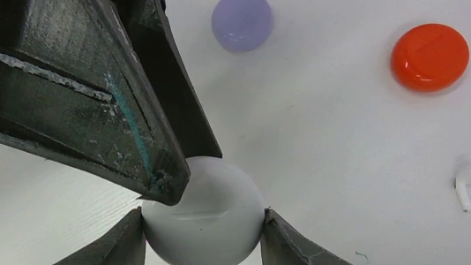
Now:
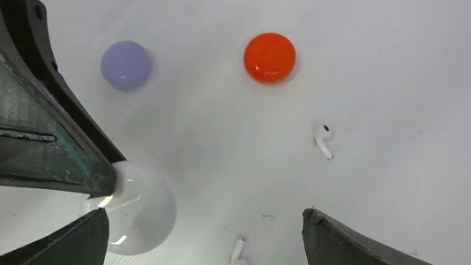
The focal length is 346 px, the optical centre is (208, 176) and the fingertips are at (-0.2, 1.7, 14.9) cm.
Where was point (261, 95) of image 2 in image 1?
[401, 104]
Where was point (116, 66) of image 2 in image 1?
[230, 19]
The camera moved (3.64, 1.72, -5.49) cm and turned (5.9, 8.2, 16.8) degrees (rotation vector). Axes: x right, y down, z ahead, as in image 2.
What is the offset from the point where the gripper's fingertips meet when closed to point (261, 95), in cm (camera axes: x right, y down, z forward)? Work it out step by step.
In image 1: (401, 104)
Lens distortion: small
Corrected for the turn = (401, 104) rotated by (-5.9, -8.2, -16.8) degrees = (317, 102)
Disparity in x = 317 - 261 = 56 px
Pixels from centre = 317 - 208 = 109 px
Depth = (focal length · move right - pixels from centre · move ahead) / disparity = (346 · 3.64 - 109 · (-5.49)) / 56 = (1259.44 - (-598.41)) / 56 = 1857.85 / 56 = 33.2 cm
Right of the camera = (x - centre x) · depth / focal length = (261 - 208) · 33.2 / 346 = 5.1 cm
Down from the camera = (y - centre y) · depth / focal length = (95 - 176) · 33.2 / 346 = -7.8 cm
From the fingertips = (right, down, depth) - fingertips = (5.1, -7.8, 33.2) - (-0.2, 1.7, 14.9) = (5.3, -9.5, 18.3) cm
If I closed now, would that point be between the fingertips? no
